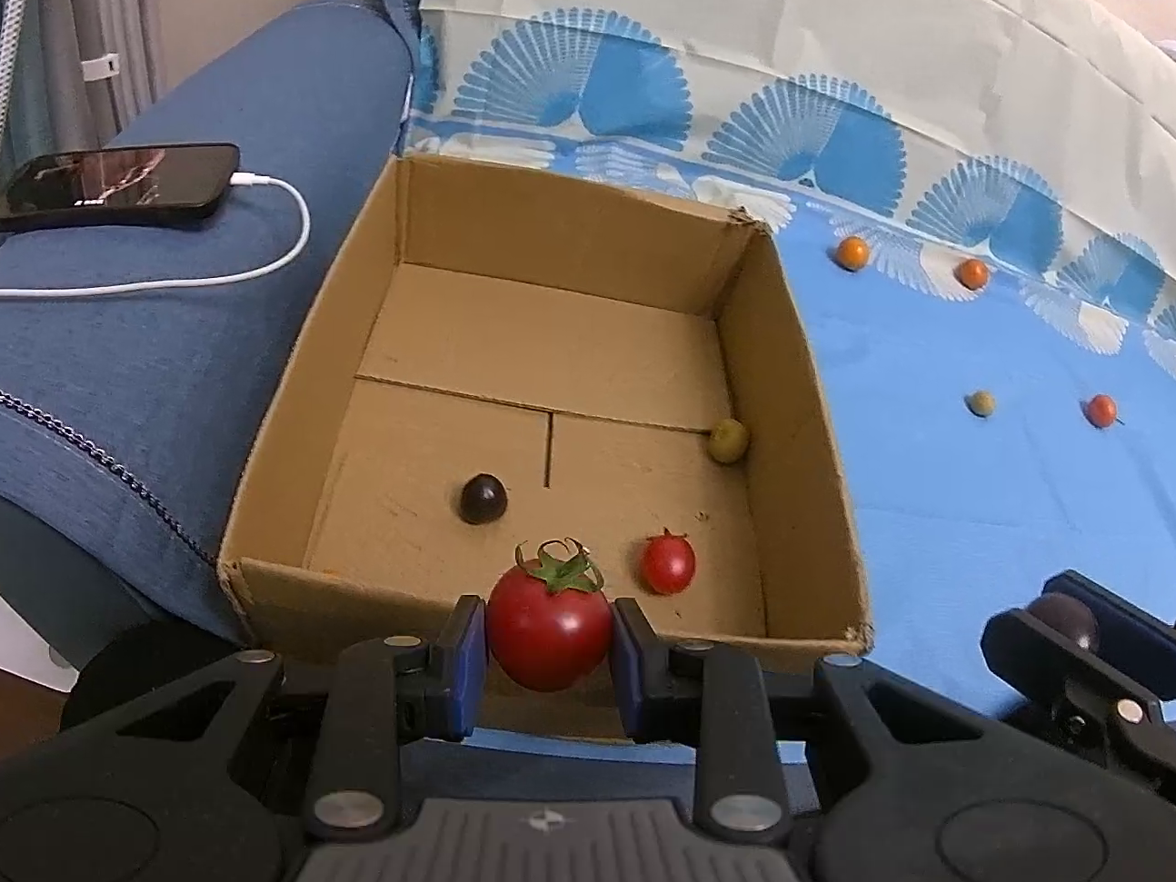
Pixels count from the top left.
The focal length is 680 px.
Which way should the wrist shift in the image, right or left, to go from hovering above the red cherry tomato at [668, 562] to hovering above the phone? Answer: Left.
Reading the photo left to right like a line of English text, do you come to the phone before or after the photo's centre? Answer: Before.
